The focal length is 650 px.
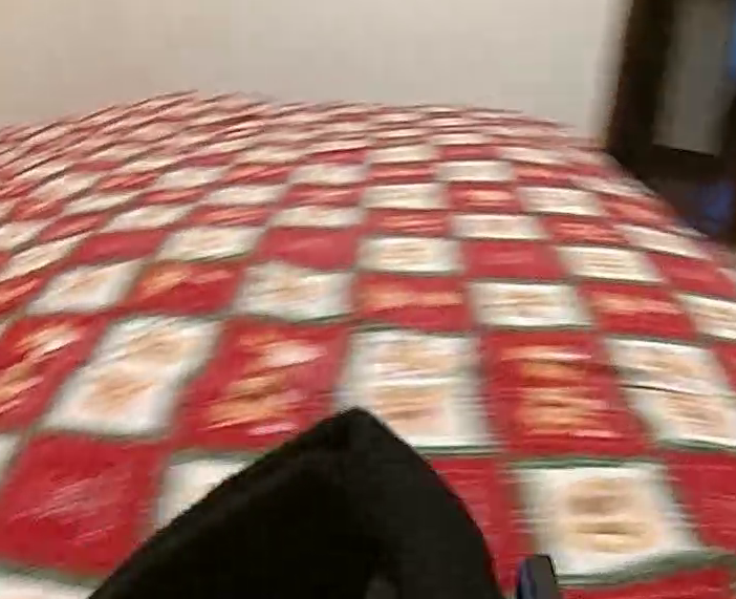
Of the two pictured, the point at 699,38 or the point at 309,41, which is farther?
the point at 699,38

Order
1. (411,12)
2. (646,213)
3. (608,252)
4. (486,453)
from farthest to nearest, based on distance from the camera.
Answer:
(411,12) > (646,213) > (608,252) > (486,453)

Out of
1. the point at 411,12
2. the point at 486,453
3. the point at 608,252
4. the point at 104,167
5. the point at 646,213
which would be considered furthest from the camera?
the point at 411,12

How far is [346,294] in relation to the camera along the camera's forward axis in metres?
0.539

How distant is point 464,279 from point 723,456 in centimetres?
28.4

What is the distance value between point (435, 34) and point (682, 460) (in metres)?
2.247

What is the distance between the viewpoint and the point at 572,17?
7.544 feet

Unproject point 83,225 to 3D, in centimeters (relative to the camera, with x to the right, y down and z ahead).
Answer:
(-34.1, -9.9, 71.8)

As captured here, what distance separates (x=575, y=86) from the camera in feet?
7.941

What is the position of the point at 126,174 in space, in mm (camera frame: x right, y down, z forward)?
(-367, -198, 920)

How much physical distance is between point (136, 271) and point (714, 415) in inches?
19.45

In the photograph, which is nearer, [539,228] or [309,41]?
[539,228]

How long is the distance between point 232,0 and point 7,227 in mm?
1737

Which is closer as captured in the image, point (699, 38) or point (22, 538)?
point (22, 538)

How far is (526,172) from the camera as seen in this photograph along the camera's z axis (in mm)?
884

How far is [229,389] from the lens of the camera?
0.412 metres

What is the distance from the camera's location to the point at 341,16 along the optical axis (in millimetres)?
2238

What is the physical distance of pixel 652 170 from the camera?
4060 mm

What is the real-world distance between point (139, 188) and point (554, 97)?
2.009 metres

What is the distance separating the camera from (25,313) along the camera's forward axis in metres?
0.512

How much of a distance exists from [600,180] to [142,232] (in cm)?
63.4

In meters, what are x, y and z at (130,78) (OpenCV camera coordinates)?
(-0.900, -0.849, 2.213)

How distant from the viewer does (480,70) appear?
7.775 ft
